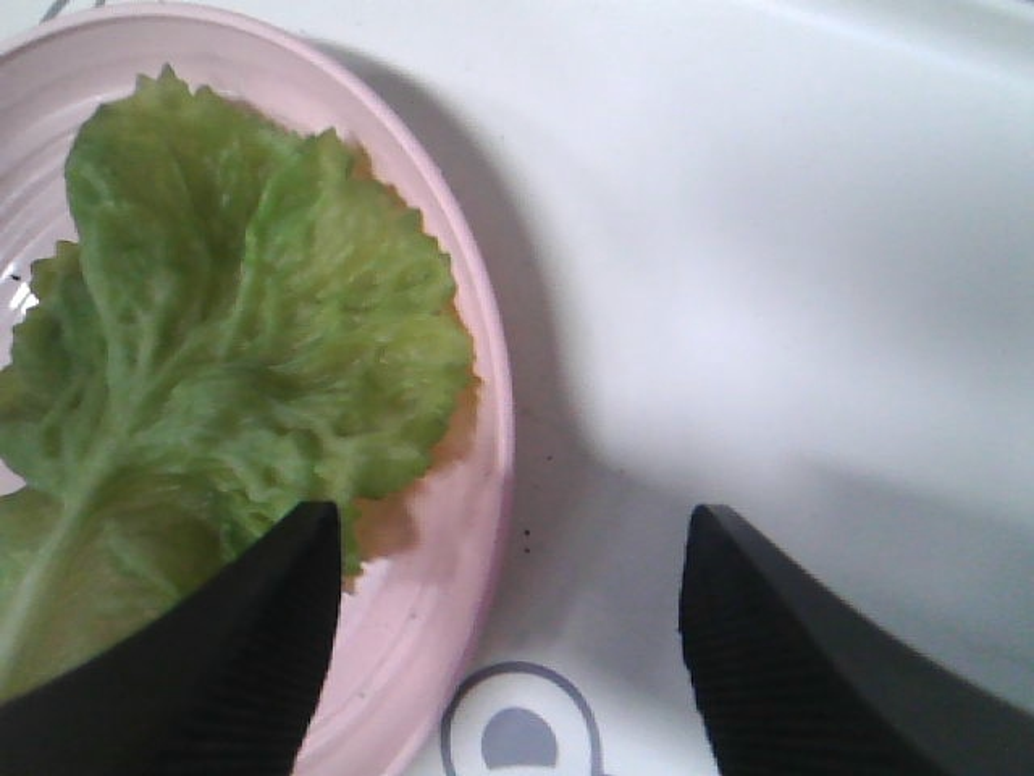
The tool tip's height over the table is six centimetres.
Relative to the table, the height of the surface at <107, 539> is three centimetres.
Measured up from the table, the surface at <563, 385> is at zero centimetres.
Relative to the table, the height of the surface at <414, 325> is two centimetres.
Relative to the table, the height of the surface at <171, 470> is three centimetres.
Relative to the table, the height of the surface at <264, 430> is three centimetres.
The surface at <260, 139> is two centimetres above the table.
